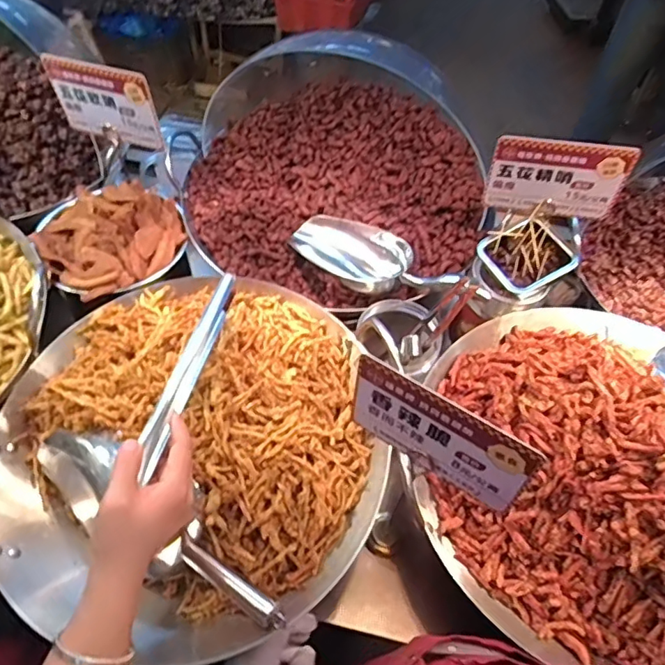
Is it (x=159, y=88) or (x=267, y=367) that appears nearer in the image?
(x=267, y=367)

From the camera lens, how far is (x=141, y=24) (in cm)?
187.2

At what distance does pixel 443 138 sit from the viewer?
700mm

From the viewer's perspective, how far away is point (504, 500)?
40.1 cm

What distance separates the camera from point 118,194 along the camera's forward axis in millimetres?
695

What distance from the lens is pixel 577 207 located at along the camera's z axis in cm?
61.8

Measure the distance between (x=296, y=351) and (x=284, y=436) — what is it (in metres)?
0.10

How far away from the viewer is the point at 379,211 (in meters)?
0.71

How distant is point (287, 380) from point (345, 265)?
18.6 centimetres

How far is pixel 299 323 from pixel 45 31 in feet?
1.80

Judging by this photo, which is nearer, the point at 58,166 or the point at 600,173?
the point at 600,173

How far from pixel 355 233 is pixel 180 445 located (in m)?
0.38

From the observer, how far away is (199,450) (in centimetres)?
49.5

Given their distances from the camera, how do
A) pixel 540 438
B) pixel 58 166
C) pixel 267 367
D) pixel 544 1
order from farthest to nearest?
pixel 544 1, pixel 58 166, pixel 267 367, pixel 540 438

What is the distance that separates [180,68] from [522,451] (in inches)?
81.38

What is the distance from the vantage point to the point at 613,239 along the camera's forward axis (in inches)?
26.69

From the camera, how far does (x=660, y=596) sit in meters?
0.43

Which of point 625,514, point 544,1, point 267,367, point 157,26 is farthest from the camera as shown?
point 157,26

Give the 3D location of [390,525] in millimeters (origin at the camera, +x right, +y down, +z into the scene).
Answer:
(65, 215, 592)

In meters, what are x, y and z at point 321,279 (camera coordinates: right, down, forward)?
(-0.014, -0.070, 0.712)

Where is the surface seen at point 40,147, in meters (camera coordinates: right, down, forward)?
(-0.394, -0.250, 0.718)

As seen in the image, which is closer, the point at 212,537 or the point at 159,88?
the point at 212,537

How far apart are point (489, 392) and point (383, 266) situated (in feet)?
0.72
